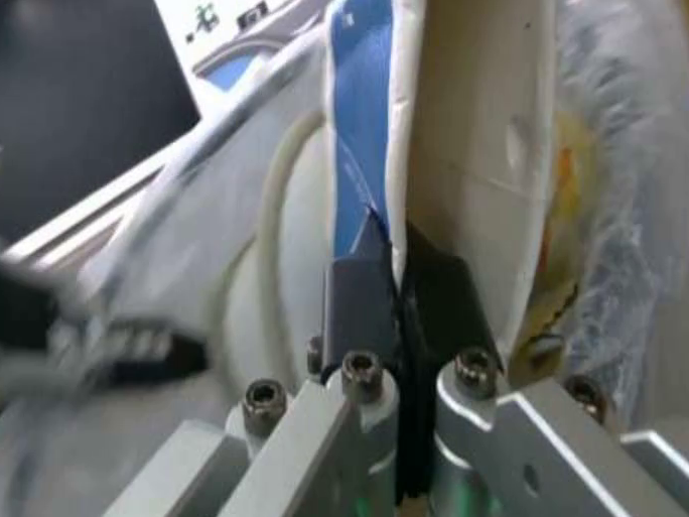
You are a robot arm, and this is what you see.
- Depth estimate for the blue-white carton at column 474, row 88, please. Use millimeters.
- 126 mm
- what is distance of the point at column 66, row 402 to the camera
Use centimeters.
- 22.9 cm
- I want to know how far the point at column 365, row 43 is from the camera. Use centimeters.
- 13.1 cm
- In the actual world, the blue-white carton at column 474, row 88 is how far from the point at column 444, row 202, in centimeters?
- 2.5 cm
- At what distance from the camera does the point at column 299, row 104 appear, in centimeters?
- 24.6 cm
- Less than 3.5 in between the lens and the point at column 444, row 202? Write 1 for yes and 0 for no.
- 0
